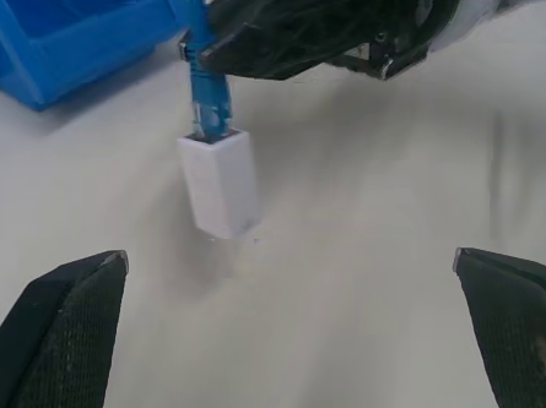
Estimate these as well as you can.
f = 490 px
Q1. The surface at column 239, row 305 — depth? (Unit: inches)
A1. 7.9 in

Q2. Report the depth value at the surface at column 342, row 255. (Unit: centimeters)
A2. 22.8 cm

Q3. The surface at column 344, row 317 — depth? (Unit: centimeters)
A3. 20.4 cm

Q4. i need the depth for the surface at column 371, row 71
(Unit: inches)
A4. 7.8 in

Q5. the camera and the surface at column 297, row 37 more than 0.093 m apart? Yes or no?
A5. yes

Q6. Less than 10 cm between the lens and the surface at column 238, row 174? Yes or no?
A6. no

